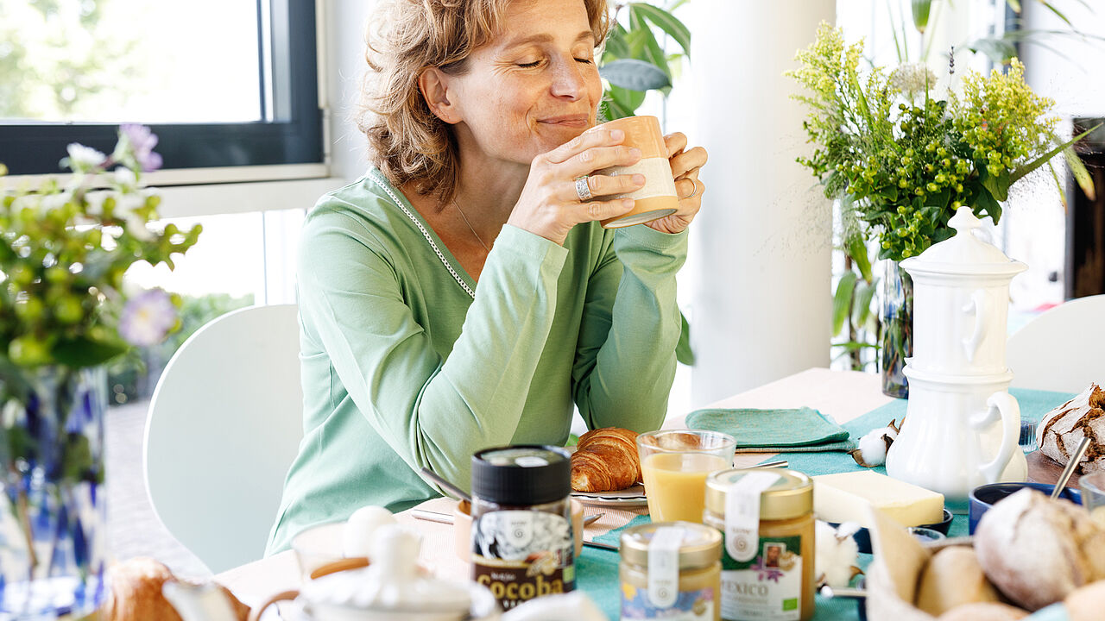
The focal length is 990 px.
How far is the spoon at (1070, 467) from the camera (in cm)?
86.5
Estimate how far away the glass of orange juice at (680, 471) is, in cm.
90.6
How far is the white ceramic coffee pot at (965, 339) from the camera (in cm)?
104.7
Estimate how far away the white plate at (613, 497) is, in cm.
107.5
